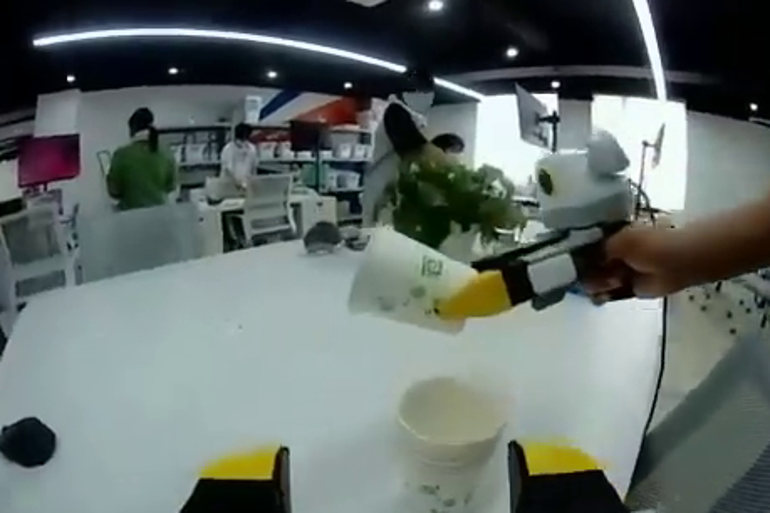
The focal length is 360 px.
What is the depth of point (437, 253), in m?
0.263
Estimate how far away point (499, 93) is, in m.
5.373
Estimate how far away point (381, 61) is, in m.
4.187
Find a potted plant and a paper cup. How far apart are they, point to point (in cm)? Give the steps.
Potted plant: at (447, 205), depth ≈ 82.7 cm
Paper cup: at (401, 280), depth ≈ 24.5 cm
Offset across the image ≈ 21.3 cm
Depth offset = 82.7 - 24.5 = 58.2 cm
Straight-line distance = sqrt(offset across the image^2 + depth offset^2) = sqrt(21.3^2 + 58.2^2) = 62.0 cm
